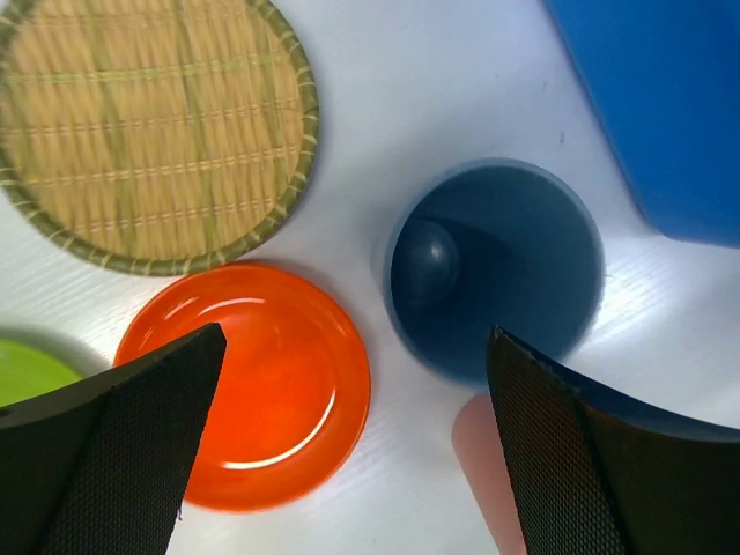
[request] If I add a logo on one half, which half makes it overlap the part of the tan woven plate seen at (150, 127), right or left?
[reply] left
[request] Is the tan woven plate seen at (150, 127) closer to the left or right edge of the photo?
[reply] left
